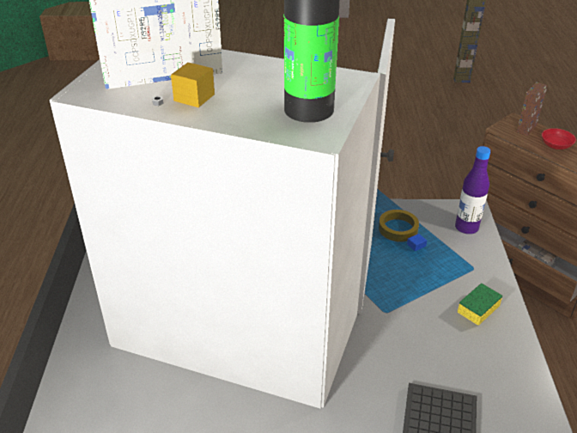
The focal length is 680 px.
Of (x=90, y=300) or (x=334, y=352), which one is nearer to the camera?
(x=334, y=352)

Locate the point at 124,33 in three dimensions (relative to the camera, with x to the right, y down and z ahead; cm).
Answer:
(-25.1, -28.1, 103.7)

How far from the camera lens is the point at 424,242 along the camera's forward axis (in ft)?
5.428

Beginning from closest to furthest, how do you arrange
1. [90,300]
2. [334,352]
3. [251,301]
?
[251,301]
[334,352]
[90,300]

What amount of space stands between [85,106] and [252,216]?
308mm

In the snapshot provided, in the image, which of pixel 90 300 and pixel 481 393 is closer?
pixel 481 393

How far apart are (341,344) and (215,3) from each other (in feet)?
2.276

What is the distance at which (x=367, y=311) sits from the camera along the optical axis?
1501 millimetres

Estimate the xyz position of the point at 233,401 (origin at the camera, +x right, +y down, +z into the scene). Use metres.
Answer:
(-0.106, 0.359, 1.315)

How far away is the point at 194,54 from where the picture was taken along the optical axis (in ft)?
3.582

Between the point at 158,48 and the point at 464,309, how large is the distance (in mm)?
853

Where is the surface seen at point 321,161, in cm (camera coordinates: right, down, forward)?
(4.6, -7.7, 95.0)

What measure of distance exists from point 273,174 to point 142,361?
601 mm

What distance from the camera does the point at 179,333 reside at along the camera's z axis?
4.300 feet

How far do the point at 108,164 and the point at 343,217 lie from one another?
388mm

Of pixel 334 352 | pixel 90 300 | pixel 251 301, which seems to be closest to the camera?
pixel 251 301

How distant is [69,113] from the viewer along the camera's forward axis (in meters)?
1.056

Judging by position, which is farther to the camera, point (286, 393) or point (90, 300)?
point (90, 300)

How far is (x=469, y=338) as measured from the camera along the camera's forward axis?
144.3 centimetres

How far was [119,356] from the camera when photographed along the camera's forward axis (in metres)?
1.400

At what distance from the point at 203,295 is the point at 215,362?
0.186 metres

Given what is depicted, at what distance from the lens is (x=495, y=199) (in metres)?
2.568

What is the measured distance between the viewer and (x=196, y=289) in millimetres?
1213
